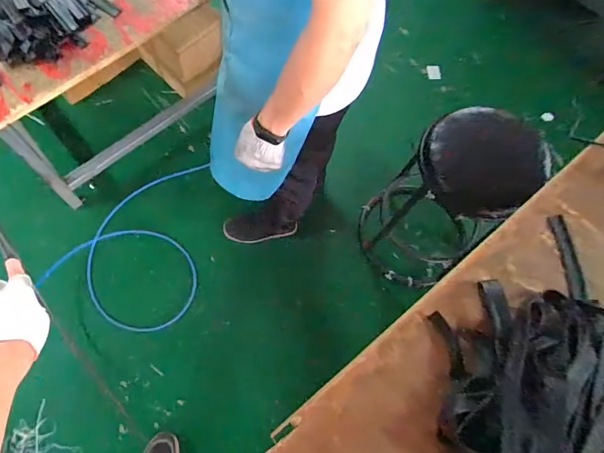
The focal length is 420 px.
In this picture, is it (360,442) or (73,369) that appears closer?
(360,442)

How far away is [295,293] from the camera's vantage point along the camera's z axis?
1.496 m

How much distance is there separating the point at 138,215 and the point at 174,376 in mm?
595

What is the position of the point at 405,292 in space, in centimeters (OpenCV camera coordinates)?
(32.7, 21.6, 143.8)

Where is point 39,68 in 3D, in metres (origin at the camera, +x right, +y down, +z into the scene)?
(-0.531, -0.319, 0.778)

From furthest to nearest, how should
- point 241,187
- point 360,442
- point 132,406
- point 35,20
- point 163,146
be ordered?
point 163,146 → point 132,406 → point 241,187 → point 35,20 → point 360,442

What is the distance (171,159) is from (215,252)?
391mm

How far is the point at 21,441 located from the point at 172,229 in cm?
81.1

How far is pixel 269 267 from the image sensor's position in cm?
150.6

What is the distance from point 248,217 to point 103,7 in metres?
0.811

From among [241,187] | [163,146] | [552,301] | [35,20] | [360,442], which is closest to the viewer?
[360,442]

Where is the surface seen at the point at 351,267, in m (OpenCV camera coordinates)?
(0.168, 0.147, 1.551)

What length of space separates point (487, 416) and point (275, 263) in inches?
39.28

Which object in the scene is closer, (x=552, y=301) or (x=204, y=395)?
(x=552, y=301)

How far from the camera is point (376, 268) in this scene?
1496mm

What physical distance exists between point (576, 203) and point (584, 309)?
285mm

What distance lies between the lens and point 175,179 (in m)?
1.508

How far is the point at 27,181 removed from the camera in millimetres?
1210

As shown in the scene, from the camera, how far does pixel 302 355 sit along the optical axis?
1.460 metres

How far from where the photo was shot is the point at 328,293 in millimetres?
1494

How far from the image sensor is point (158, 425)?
4.048ft

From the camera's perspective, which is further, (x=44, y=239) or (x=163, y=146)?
(x=163, y=146)

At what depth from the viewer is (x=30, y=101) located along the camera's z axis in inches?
29.69
